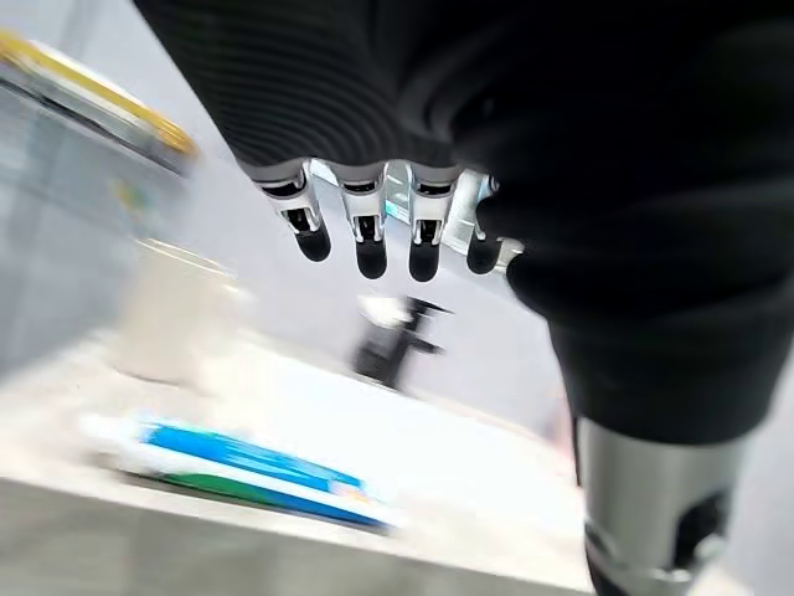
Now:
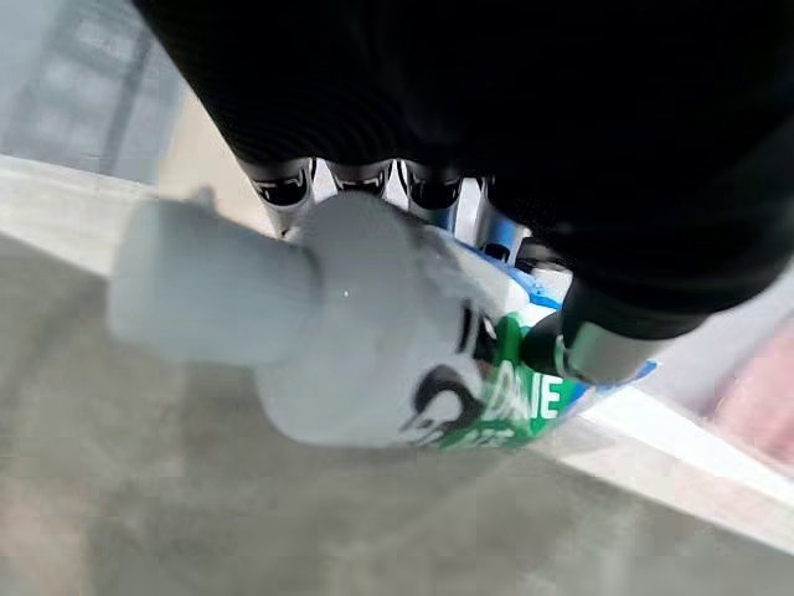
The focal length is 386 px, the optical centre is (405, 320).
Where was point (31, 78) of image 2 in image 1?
out of view
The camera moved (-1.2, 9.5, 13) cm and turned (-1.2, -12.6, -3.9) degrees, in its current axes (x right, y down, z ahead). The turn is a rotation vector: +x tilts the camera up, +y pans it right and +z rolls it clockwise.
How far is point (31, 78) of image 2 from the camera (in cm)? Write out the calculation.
In image 1: out of view, so can't triangulate
Estimated depth: about 53.9 cm
